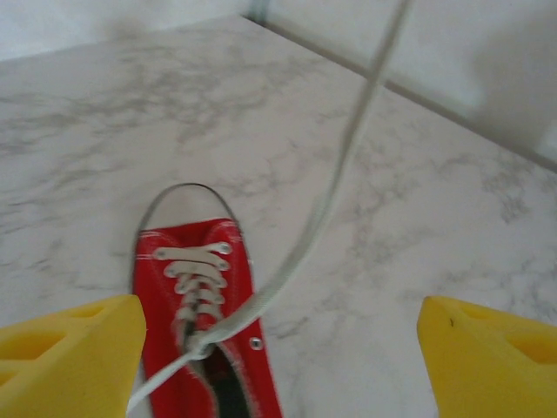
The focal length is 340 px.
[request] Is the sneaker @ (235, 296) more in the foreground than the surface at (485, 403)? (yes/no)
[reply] No
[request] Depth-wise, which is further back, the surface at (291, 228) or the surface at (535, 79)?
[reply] The surface at (535, 79)
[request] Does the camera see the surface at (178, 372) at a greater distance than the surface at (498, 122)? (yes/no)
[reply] No
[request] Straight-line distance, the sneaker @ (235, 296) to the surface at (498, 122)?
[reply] ~0.56 metres
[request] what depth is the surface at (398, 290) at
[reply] ~0.30 metres
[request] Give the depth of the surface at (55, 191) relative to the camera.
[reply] ~0.31 metres
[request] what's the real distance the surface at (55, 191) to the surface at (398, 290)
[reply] ~0.32 metres
